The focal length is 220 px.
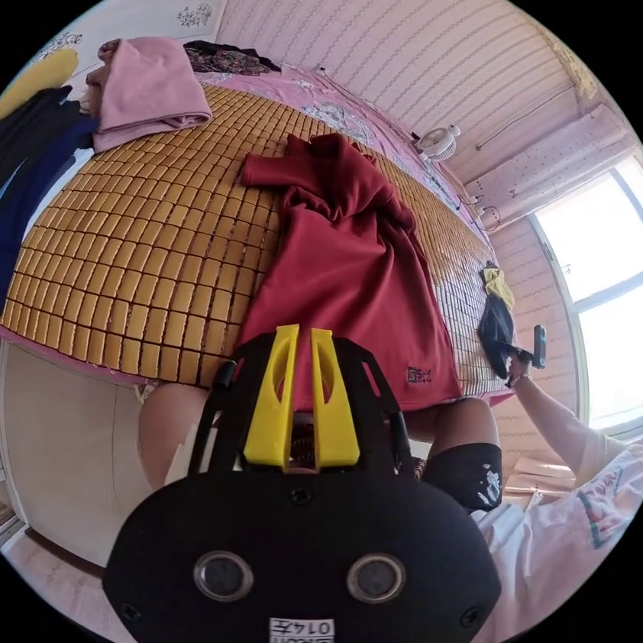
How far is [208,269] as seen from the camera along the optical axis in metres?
0.245

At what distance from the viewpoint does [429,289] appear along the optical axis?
0.444m

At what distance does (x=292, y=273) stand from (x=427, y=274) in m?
0.330

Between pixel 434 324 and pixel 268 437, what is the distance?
1.422 feet

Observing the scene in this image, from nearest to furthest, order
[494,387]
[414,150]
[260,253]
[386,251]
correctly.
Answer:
[260,253] < [386,251] < [494,387] < [414,150]

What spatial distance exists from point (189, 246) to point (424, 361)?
0.434m

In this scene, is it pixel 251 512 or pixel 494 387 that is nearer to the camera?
pixel 251 512

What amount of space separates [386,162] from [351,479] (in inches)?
36.20

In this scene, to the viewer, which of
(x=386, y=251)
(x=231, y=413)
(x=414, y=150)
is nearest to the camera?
(x=231, y=413)

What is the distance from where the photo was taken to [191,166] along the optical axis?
0.882 feet

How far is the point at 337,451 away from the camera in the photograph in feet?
0.201

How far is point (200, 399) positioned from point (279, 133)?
59.3 cm

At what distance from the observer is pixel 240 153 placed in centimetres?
33.0

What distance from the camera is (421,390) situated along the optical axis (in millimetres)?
361

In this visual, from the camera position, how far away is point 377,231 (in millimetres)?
425

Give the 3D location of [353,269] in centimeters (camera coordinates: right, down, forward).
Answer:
(5.2, -8.4, 34.6)

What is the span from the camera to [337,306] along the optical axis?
30.8 centimetres

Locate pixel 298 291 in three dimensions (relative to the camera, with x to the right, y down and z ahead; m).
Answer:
(-0.031, -0.040, 0.285)

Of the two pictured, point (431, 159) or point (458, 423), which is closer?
point (458, 423)

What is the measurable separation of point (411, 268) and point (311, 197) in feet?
0.791

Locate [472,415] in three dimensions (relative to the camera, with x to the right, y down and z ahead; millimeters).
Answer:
(396, 241, 450)

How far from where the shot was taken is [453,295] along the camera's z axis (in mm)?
571

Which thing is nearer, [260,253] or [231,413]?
[231,413]
